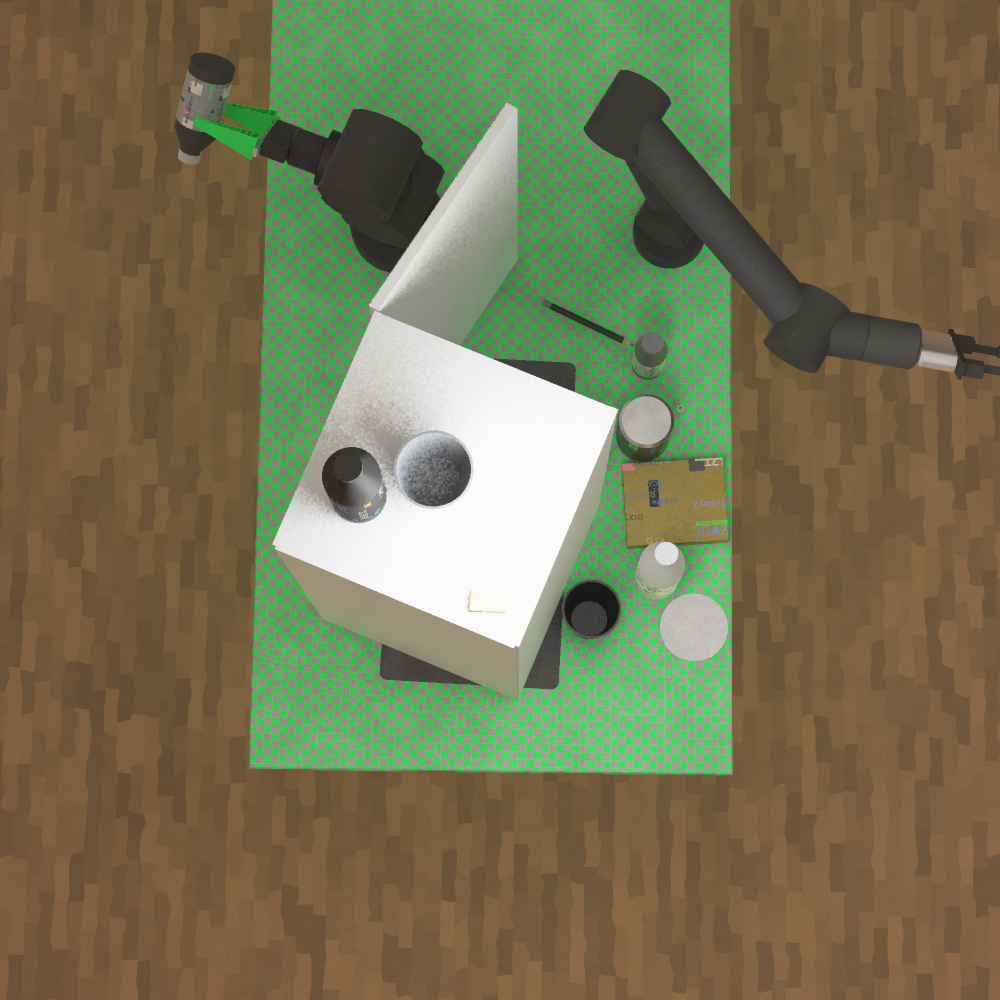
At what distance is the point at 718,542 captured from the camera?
3.288 metres

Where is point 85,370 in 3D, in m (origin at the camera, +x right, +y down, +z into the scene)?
(-0.728, -0.227, 4.210)

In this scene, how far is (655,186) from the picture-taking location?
312.1 cm

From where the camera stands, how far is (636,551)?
3.296m

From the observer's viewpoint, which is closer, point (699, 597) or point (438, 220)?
point (438, 220)

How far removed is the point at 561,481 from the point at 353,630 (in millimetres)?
695

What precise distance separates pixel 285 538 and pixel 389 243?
72.4cm

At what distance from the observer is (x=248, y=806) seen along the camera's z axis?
4081 millimetres

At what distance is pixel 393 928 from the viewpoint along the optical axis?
404.5 centimetres

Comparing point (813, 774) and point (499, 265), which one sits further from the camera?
point (813, 774)

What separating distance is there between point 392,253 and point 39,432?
1103mm

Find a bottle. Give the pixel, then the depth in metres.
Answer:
[202,102], 3.179 metres

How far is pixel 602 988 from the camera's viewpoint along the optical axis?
402.5 centimetres

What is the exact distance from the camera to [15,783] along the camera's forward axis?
161.04 inches

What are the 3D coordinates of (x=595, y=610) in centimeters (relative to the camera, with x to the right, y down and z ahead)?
(13.1, 15.1, 327.9)

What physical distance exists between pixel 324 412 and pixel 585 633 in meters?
0.475

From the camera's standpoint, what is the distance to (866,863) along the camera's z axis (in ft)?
13.309

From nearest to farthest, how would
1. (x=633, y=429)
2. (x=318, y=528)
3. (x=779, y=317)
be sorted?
(x=318, y=528)
(x=779, y=317)
(x=633, y=429)
